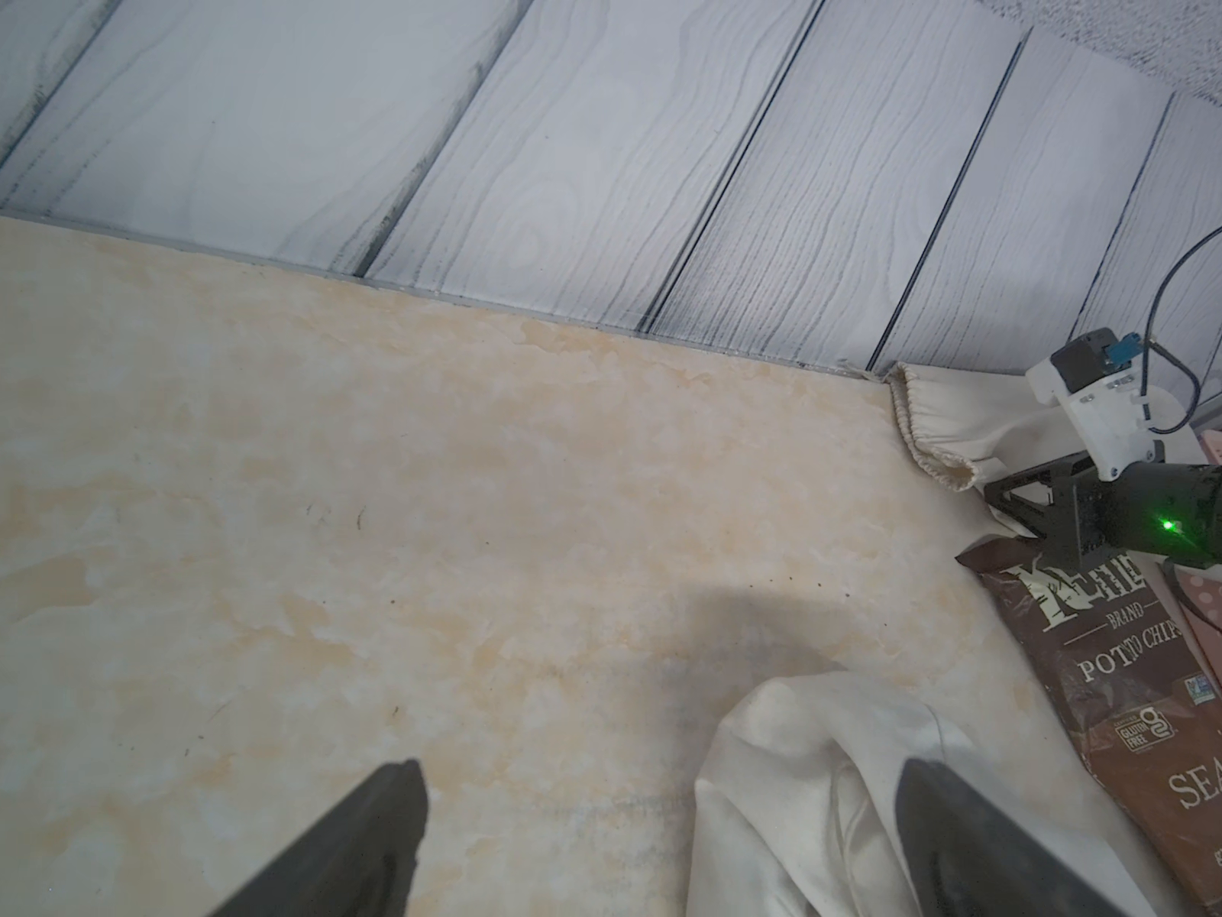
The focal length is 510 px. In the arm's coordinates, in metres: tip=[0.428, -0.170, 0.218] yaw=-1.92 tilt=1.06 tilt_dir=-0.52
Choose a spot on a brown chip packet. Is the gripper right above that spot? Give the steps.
Brown chip packet: pixel (1150, 724)
Spot straight below the gripper: (530, 810)
Gap right in the image ≈ 0.410 m
Gap up in the image ≈ 0.050 m
Image right, in the arm's axes = (cos(yaw), sin(yaw)) = (cos(-1.92), sin(-1.92)) = (-0.342, -0.940)
Image up, in the arm's axes = (-sin(yaw), cos(yaw)) = (0.940, -0.342)
Move = gap right * image right + gap up * image up = 0.410 * (-0.342, -0.940) + 0.050 * (0.940, -0.342) = (-0.093, -0.402) m
Goal = tip + move = (0.428, -0.170) + (-0.093, -0.402) = (0.335, -0.572) m
Length of the move = sqrt((-0.093)^2 + (-0.402)^2) = 0.413 m
Lined up (within 0.02 m)? 0.413 >= 0.02, so no
